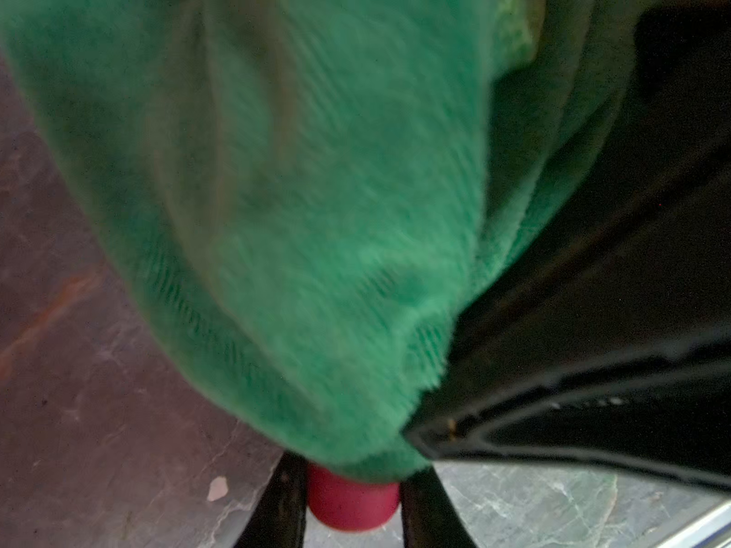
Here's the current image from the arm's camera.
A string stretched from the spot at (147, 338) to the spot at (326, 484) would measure 0.069 m.
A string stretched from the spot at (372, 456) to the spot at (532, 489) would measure 0.092 m.
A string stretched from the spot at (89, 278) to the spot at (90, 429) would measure 0.046 m.
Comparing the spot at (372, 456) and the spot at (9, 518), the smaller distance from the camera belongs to the spot at (372, 456).
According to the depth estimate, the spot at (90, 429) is 0.095 m from the camera.
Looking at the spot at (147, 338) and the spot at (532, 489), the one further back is the spot at (532, 489).
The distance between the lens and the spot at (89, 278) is 0.090 m.
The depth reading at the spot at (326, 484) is 0.075 m.
